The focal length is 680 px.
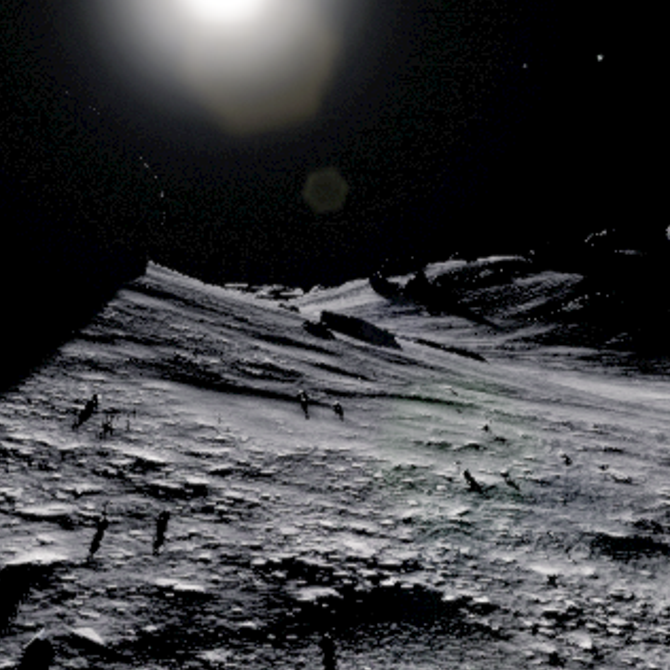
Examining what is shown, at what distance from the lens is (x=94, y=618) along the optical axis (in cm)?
162

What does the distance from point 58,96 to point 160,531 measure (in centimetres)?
790

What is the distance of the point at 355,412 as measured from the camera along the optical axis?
4.65 meters

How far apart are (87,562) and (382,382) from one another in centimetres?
493

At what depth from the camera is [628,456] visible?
15.1ft

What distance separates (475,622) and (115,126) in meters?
8.73

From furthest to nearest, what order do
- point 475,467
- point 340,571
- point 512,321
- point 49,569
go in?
point 512,321 → point 475,467 → point 340,571 → point 49,569

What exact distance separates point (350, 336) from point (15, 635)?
896cm

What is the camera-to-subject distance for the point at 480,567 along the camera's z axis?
2261 mm

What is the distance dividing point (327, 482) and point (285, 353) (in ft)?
12.8

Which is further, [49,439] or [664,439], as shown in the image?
[664,439]

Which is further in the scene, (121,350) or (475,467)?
(121,350)

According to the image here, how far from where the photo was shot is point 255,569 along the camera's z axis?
1.99 m

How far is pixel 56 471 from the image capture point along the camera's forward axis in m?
2.57

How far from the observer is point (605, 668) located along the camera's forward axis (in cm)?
173

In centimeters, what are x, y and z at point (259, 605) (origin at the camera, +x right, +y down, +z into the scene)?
(-18, 66, 179)

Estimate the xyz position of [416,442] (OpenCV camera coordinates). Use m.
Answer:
(0.47, 0.61, 4.02)

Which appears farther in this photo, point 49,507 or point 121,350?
point 121,350

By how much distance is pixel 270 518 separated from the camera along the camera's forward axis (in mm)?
2419

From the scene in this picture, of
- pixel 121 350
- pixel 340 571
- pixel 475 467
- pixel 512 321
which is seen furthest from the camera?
pixel 512 321

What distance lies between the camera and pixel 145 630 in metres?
1.59

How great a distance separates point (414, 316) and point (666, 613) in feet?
166

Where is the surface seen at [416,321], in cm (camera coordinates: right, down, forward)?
(598, -110, 4972)
